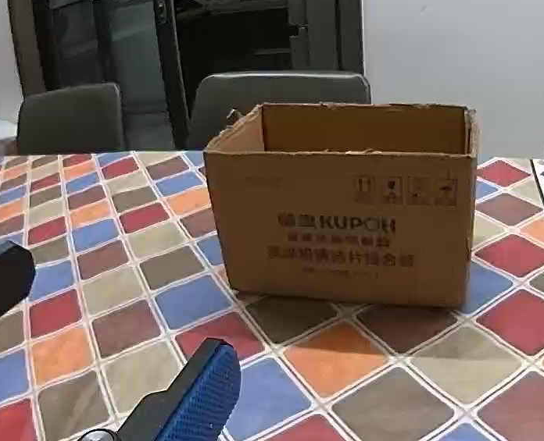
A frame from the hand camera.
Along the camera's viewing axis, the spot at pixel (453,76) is 134.0 cm out.
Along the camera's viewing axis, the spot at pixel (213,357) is 11.1 cm out.
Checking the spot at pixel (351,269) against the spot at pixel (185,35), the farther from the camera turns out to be the spot at pixel (185,35).
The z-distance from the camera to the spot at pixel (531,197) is 55.6 cm.
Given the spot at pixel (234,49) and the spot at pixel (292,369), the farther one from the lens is the spot at pixel (234,49).
